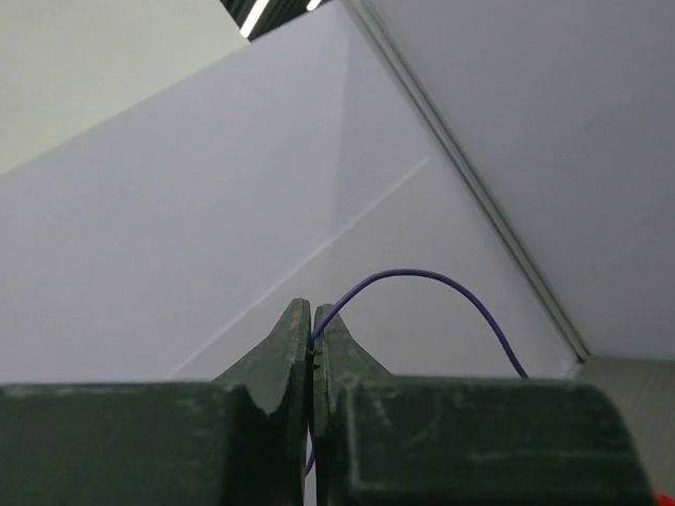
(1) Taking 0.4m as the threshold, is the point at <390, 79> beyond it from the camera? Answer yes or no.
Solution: yes
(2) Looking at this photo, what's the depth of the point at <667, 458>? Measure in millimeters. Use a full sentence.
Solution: From the viewpoint of this photo, the point at <667, 458> is 742mm away.
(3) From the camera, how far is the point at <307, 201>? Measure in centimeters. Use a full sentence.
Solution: The camera is separated from the point at <307, 201> by 80.1cm.
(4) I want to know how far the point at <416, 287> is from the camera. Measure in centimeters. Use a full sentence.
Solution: Along the camera's viewing axis, the point at <416, 287> is 87.7cm out.
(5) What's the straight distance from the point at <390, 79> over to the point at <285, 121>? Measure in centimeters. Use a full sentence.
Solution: Measured point to point, the point at <390, 79> and the point at <285, 121> are 26.5cm apart.
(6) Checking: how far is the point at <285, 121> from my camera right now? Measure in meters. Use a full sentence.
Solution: The range from the camera to the point at <285, 121> is 0.807m.
